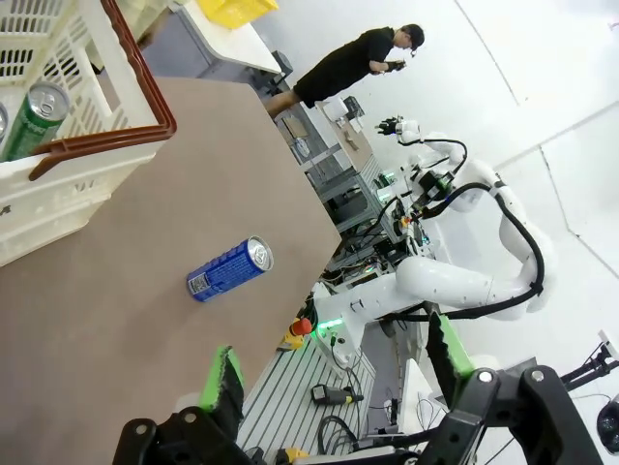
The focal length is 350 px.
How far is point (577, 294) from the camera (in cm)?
275.7
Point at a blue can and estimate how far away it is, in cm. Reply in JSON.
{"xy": [231, 269], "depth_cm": 47.2}
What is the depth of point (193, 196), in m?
0.609
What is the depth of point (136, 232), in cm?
46.2
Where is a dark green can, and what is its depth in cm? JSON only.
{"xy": [37, 119], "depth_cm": 23.9}
